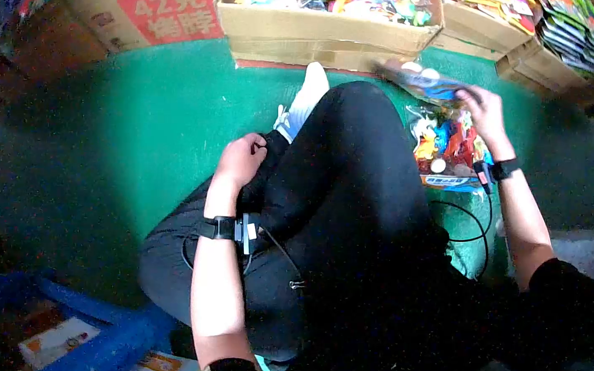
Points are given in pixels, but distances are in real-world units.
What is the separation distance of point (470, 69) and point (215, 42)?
0.871m

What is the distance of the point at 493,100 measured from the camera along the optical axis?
0.347 m

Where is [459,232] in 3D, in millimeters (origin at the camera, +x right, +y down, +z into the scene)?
(447, 137, 600)

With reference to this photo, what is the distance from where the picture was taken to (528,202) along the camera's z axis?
320mm

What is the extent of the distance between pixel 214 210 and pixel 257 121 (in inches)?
13.21

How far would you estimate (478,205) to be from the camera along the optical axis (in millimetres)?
629

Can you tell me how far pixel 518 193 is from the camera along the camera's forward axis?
32.9 centimetres

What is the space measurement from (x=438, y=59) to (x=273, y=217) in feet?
2.334

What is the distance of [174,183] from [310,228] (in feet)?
1.256

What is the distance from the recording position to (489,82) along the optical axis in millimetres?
694

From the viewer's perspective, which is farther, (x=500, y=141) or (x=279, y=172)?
(x=279, y=172)

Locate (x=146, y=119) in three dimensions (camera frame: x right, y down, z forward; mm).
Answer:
(-431, -179, 617)

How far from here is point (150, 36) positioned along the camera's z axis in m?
0.592

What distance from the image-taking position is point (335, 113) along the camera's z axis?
0.456m

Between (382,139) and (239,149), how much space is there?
0.836 ft

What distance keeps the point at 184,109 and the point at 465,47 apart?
35.66 inches

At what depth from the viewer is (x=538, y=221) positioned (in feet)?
0.999

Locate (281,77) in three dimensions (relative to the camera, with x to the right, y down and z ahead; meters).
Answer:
(-0.052, -0.298, 0.668)

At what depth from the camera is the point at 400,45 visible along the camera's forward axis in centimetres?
48.8
